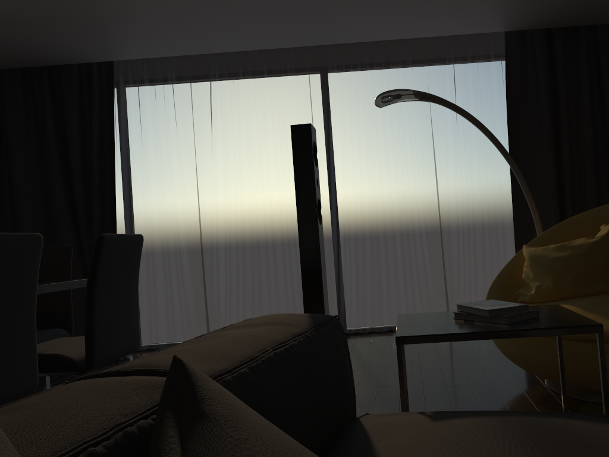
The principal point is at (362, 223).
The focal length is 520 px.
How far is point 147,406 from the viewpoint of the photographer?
700 millimetres

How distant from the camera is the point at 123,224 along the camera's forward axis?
4.74 metres

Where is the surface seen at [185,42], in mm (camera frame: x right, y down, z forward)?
(-1379, -1416, 4100)

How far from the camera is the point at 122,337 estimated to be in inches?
92.8

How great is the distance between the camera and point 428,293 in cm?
476

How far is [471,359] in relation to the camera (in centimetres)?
352

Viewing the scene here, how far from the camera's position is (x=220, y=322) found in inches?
187

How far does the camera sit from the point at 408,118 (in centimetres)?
478

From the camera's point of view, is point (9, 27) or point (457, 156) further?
point (457, 156)

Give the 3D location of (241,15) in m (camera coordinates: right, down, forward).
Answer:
(-0.85, -1.47, 3.70)

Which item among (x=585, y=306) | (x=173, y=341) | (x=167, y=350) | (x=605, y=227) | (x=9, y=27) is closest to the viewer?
(x=167, y=350)

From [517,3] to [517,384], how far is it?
2.70m

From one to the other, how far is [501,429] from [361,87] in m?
4.15

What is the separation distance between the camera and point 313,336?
1.23 meters

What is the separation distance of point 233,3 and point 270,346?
10.1 feet

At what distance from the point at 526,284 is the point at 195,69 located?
11.5ft

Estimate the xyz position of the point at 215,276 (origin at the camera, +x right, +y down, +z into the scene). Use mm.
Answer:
(-1331, 488, 4754)

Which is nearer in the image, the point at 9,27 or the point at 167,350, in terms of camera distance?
the point at 167,350

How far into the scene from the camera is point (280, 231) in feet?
15.8

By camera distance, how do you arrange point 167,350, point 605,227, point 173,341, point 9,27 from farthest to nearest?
1. point 173,341
2. point 9,27
3. point 605,227
4. point 167,350

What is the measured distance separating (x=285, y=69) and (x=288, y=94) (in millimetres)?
228

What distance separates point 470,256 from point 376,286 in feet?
2.96

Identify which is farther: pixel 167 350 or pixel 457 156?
pixel 457 156
